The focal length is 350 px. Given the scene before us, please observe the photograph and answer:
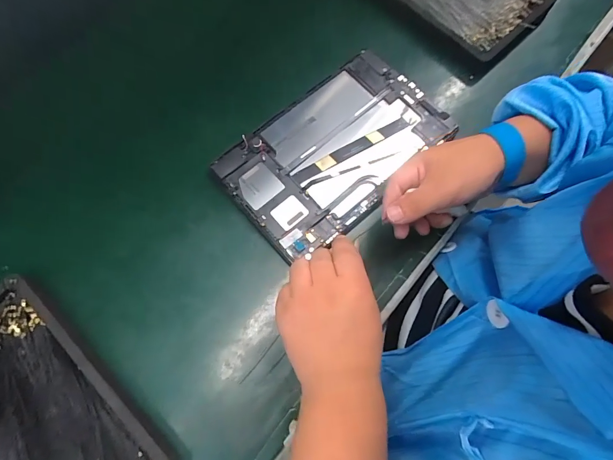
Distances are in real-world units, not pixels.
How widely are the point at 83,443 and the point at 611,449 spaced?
367mm

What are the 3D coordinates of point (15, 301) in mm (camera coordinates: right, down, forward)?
(-276, 67, 337)

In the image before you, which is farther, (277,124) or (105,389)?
(277,124)

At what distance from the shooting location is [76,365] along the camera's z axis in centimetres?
32.3

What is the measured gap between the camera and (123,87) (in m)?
0.471

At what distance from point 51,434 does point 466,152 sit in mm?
428

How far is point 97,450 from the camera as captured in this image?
30.3 cm

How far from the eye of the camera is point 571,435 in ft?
0.532

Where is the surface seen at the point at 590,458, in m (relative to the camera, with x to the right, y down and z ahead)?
(0.122, 0.098, 0.152)

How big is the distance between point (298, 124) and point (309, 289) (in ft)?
0.707

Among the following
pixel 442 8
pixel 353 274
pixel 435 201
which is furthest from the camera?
pixel 442 8

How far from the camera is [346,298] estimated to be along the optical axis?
247 mm

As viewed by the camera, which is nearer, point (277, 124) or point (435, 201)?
point (435, 201)

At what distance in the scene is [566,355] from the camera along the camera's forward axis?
0.176 metres

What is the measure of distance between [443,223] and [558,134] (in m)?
0.113

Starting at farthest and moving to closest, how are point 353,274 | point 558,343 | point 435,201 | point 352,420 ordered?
point 435,201
point 353,274
point 352,420
point 558,343

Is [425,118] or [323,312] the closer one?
[323,312]

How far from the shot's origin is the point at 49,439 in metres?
0.305

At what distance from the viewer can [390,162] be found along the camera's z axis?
0.386 meters

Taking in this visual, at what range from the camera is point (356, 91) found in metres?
0.407

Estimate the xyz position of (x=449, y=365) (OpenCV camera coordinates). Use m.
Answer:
(0.112, 0.106, 0.278)

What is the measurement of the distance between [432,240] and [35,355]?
39.6cm

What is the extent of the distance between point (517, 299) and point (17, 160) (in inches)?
23.59
